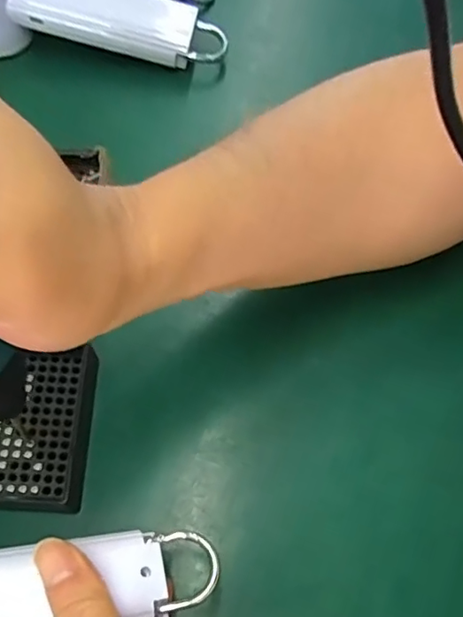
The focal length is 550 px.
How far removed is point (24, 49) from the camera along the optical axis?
1.409 ft

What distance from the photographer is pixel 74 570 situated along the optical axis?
189 mm

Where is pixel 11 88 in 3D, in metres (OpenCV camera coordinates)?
(-0.153, -0.144, 0.423)

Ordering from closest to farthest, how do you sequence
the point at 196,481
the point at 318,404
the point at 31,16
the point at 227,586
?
the point at 227,586
the point at 196,481
the point at 318,404
the point at 31,16

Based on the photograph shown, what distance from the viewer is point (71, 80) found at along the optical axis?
0.425 metres

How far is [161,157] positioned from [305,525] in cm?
27.6

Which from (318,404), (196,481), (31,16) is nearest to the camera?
(196,481)

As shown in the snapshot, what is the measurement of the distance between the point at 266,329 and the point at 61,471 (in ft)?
0.459

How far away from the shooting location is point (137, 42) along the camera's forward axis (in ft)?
1.365

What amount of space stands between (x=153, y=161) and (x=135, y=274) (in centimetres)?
25.1

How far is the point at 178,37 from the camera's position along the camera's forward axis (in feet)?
1.374

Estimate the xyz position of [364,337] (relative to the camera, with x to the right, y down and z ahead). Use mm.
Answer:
(75, 21, 318)

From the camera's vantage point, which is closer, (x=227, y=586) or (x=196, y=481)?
(x=227, y=586)

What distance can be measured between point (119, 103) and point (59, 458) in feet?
0.860

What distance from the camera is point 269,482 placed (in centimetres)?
27.4

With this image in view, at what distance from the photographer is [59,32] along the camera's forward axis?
41.5 centimetres

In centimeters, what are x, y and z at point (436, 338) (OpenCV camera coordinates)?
(11.7, 2.1, 32.0)

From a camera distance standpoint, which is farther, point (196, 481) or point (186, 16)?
point (186, 16)

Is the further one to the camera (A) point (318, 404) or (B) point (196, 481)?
(A) point (318, 404)

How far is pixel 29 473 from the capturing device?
0.261 m

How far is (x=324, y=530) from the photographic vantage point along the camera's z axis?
0.262m

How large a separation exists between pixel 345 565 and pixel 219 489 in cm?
7.4

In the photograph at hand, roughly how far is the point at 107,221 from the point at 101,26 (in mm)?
281
